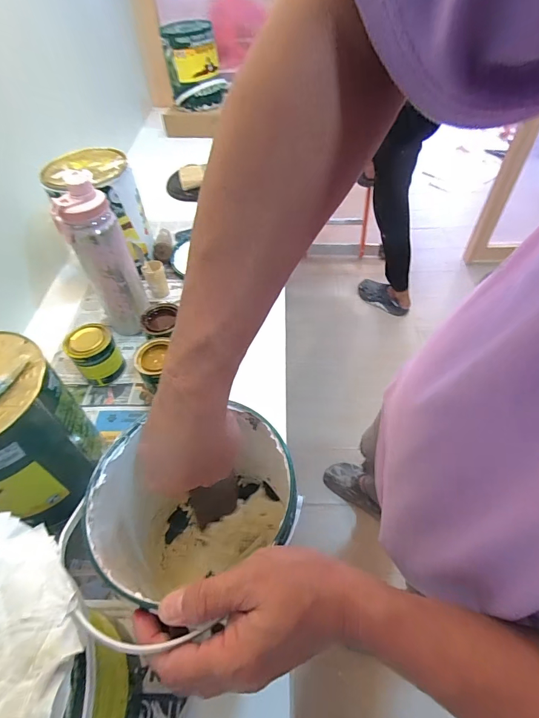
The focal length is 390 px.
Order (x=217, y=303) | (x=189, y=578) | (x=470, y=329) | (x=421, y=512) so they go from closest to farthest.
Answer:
1. (x=217, y=303)
2. (x=470, y=329)
3. (x=421, y=512)
4. (x=189, y=578)

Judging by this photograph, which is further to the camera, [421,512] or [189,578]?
[189,578]

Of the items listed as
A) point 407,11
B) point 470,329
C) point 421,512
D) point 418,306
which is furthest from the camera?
point 418,306

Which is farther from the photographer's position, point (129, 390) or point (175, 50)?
point (175, 50)

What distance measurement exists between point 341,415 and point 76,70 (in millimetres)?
1464

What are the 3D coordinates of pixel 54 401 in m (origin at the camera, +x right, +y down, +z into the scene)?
(-0.236, 0.046, 0.424)

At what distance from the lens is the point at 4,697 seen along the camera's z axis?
0.746 feet

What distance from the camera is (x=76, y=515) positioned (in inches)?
12.26

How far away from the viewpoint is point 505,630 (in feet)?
0.80

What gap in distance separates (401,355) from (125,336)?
49.07 inches

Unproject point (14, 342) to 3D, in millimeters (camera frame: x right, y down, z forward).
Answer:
(-286, -18, 432)

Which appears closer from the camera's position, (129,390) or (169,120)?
(129,390)

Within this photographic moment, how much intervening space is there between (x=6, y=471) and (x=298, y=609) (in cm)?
32.7

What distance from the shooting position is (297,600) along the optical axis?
246mm

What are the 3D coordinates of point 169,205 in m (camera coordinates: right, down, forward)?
(-0.349, -0.534, 1.340)

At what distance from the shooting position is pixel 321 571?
261mm

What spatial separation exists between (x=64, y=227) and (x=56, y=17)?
3.162 ft

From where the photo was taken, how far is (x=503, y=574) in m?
0.23

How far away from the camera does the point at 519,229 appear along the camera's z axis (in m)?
1.75

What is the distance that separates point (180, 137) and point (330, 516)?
1314mm

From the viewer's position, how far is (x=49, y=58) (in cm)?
115.5

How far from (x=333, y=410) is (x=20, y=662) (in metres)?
1.33

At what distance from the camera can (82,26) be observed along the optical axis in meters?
1.11
